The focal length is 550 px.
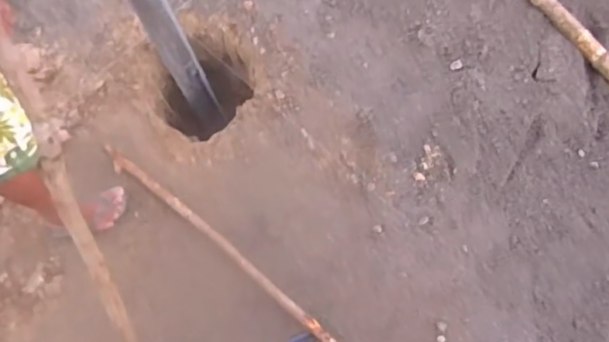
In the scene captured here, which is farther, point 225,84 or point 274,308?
point 225,84

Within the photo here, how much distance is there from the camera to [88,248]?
1262 millimetres

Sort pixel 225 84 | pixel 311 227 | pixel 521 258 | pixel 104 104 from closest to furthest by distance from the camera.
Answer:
pixel 521 258 → pixel 311 227 → pixel 104 104 → pixel 225 84

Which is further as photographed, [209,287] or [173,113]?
[173,113]

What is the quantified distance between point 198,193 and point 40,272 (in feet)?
1.669

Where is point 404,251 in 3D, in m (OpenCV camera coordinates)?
(0.276, 0.220, 1.483)

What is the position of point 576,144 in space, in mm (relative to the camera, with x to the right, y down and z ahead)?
(753, -74, 1453)

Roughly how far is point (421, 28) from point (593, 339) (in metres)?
0.992

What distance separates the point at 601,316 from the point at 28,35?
1.965 m

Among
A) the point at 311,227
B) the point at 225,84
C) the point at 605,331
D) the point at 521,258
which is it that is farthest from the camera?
the point at 225,84

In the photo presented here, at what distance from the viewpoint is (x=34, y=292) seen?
5.529 ft

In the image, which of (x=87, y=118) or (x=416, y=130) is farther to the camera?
(x=87, y=118)

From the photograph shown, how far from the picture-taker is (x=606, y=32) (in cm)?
149.8

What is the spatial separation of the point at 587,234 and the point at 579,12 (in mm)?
634

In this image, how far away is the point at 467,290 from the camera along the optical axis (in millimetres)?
1411

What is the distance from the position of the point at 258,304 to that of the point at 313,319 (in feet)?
0.531

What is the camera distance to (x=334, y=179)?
5.239 ft

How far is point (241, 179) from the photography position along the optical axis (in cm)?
164.1

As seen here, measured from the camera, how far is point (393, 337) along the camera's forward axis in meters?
1.387

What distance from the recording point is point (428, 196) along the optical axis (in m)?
1.517

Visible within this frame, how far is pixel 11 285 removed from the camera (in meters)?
1.707

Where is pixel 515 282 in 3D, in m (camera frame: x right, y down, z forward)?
(0.557, 0.294, 1.395)

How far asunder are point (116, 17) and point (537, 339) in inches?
62.28
